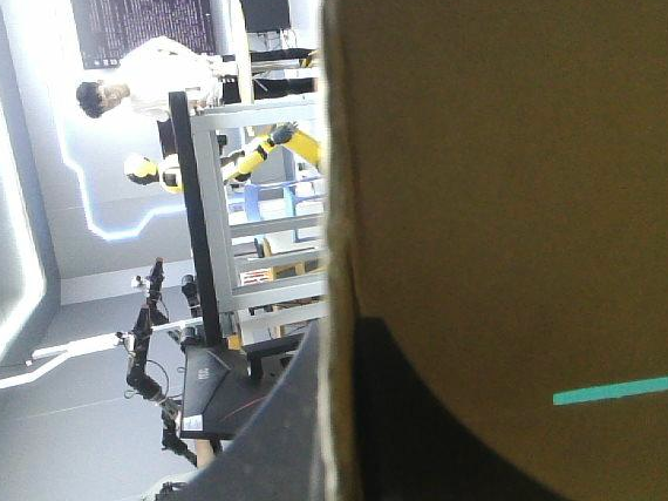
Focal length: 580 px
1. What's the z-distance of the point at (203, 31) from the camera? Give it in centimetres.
About 466.8 cm.
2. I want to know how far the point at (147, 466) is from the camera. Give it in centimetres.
About 345.7 cm.
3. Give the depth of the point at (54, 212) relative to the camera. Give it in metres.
About 4.936 m.
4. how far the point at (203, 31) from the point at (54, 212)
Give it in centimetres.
About 197.1 cm.
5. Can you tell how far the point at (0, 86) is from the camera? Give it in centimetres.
About 437.9 cm.
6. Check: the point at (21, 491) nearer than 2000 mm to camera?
No.
